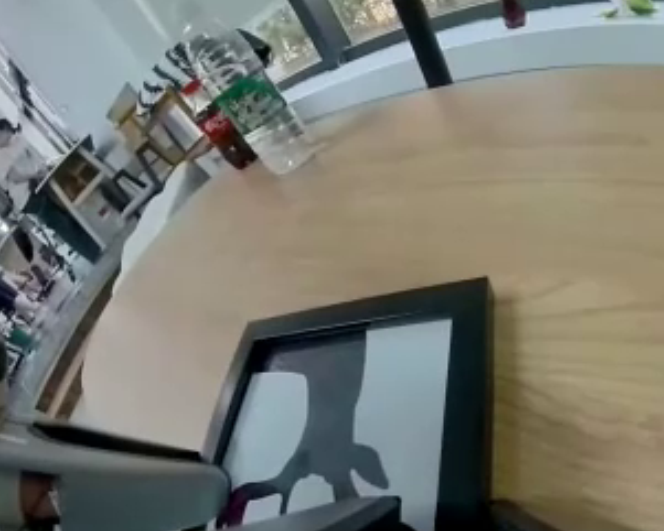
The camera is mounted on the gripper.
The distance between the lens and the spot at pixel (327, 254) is 24.9cm.
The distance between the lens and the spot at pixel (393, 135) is 33.5cm.
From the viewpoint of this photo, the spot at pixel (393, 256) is 20.3cm away.
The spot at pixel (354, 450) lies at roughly 12.0cm from the camera.
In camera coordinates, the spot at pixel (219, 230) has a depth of 44.3cm.
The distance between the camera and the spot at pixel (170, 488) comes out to 11.6cm.
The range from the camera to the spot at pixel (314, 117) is 133.0cm.
